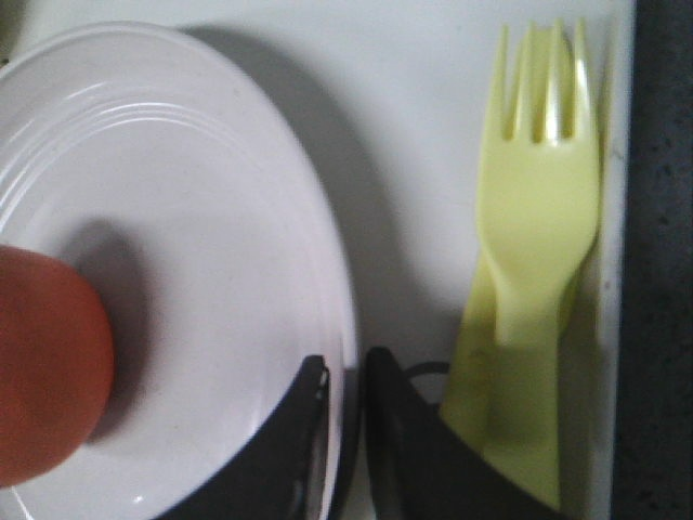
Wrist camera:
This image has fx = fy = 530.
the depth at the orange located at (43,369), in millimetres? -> about 141 millimetres
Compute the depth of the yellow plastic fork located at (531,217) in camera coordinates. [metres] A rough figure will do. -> about 0.12 metres
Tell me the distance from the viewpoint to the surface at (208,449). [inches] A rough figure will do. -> about 6 inches
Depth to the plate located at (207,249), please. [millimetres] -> about 156 millimetres
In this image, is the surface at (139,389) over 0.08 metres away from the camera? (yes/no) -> yes
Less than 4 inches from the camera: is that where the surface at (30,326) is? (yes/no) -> no
